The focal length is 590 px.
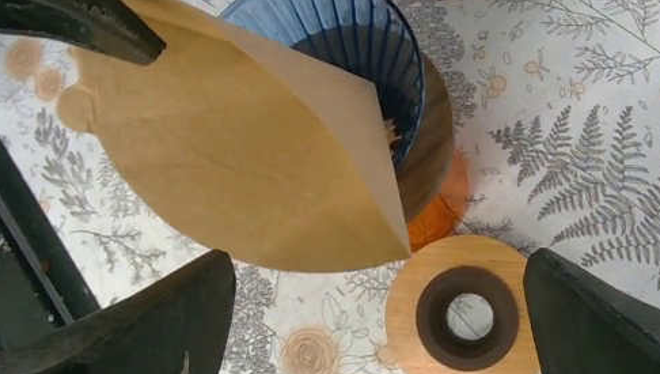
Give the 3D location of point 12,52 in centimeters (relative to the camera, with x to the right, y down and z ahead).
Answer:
(-27.3, -11.6, 53.1)

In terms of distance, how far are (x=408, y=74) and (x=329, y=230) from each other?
76 millimetres

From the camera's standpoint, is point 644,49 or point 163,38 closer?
point 163,38

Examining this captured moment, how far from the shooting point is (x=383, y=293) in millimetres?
389

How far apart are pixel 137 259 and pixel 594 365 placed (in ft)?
1.323

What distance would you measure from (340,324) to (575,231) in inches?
6.47

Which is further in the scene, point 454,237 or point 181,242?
point 181,242

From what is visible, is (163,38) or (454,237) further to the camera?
(454,237)

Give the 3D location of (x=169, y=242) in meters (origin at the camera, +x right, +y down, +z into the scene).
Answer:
(-0.118, 0.041, 0.447)

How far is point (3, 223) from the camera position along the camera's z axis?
503mm

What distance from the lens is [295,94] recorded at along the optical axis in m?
0.169

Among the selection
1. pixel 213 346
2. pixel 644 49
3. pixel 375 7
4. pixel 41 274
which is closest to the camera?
pixel 213 346

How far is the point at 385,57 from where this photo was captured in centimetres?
23.4

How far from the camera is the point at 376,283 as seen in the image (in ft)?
1.285

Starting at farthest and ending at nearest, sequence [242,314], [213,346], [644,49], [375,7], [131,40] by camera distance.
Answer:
[242,314]
[644,49]
[375,7]
[131,40]
[213,346]

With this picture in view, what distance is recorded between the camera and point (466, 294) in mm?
370

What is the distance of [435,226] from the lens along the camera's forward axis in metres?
0.371

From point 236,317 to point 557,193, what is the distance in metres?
0.234

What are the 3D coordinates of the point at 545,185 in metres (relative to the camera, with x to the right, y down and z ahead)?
(0.139, -0.001, 0.368)

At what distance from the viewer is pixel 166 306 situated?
106 millimetres

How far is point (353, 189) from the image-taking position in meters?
0.170

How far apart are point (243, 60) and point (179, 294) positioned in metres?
0.081

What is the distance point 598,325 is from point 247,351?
0.345 meters
